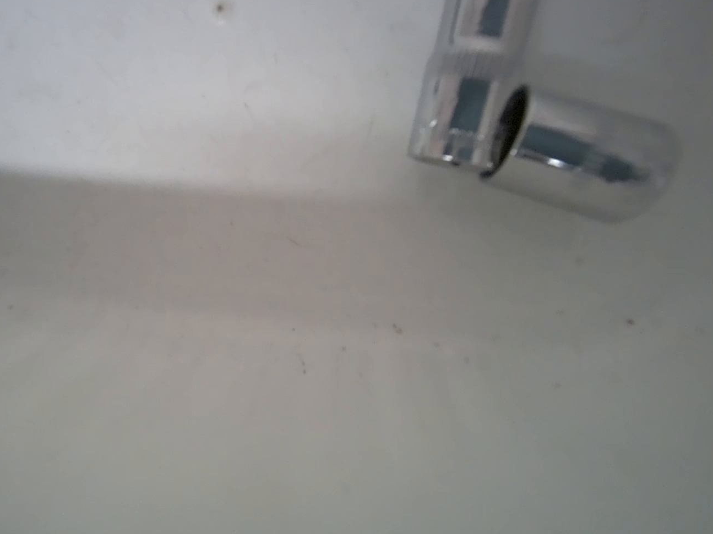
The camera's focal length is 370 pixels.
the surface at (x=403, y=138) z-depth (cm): 8
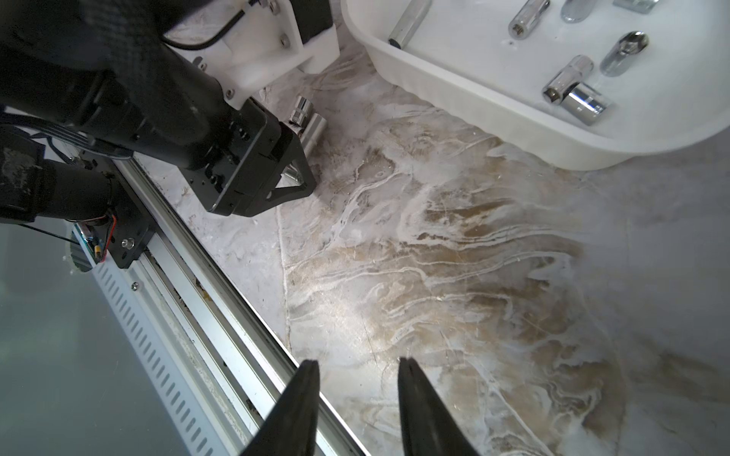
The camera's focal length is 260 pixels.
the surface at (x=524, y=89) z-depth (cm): 21
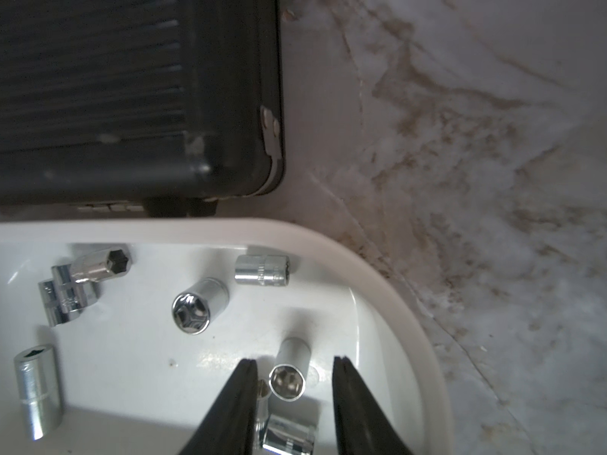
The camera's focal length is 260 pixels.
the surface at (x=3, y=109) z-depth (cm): 7
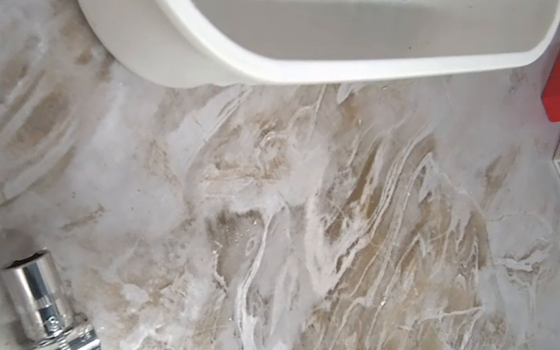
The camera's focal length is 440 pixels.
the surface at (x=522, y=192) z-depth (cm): 41
